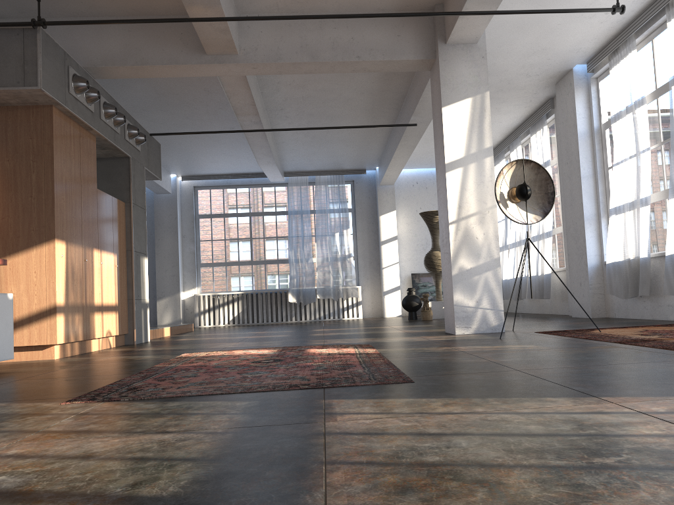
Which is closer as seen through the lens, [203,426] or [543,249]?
[203,426]

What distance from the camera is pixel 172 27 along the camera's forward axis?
6.95 m

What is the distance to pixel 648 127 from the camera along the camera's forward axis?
7.69 metres

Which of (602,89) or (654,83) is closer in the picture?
(654,83)

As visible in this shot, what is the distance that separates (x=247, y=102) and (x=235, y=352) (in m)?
4.65

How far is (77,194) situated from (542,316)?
25.7 feet

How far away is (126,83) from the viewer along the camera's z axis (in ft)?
29.4

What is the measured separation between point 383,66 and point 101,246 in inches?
167

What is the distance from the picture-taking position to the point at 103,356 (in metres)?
6.14

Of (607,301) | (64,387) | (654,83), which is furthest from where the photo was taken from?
(607,301)

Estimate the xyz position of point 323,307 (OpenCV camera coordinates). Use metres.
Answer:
(-1.00, 1.10, 15.23)

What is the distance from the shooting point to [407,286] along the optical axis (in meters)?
15.7

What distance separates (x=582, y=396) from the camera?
2404 millimetres

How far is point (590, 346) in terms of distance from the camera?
4.49 meters

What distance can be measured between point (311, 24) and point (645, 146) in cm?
463

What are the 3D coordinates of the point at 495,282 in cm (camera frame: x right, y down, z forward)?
(157, 20, 683)

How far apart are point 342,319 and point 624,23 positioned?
964 centimetres

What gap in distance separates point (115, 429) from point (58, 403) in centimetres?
97

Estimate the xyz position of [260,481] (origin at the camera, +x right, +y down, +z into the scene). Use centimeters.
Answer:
(-25, 54, 146)

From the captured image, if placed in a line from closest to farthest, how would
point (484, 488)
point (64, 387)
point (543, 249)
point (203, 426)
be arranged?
1. point (484, 488)
2. point (203, 426)
3. point (64, 387)
4. point (543, 249)

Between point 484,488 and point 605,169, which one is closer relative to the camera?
point 484,488

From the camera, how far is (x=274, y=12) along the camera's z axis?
7.02 m

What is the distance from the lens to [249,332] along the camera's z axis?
34.0 feet
